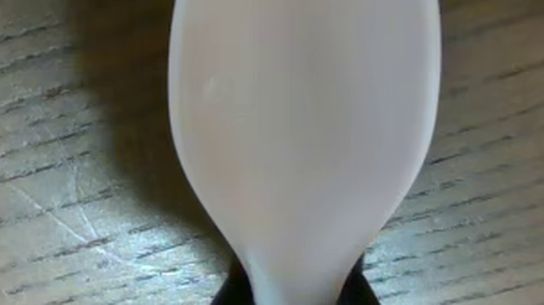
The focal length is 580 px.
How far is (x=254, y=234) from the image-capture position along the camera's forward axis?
86mm

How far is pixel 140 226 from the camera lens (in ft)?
0.301

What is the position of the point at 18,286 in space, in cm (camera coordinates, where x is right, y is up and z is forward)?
(-4.1, -2.2, 9.8)

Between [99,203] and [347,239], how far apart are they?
0.038 meters

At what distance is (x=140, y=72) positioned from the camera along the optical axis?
78mm

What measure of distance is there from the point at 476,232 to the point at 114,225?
0.056m

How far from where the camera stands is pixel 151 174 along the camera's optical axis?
0.087 metres

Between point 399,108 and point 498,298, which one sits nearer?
point 399,108

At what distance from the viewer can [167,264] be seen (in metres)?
0.095

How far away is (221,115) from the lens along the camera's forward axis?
7.7 centimetres

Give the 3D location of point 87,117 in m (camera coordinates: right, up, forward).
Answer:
(-0.026, 0.005, 0.082)

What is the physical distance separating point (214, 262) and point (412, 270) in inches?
1.25

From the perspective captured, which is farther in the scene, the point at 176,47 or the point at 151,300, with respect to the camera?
the point at 151,300

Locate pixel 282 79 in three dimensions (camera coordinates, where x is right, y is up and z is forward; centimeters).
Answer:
(0.1, 0.9, 7.5)

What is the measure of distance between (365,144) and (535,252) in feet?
0.120

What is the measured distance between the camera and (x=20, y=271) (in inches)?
3.81

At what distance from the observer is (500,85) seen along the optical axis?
0.078 metres

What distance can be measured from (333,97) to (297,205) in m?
0.017

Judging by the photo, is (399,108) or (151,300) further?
(151,300)

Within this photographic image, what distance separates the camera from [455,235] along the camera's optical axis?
9.2cm

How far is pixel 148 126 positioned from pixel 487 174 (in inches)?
1.96
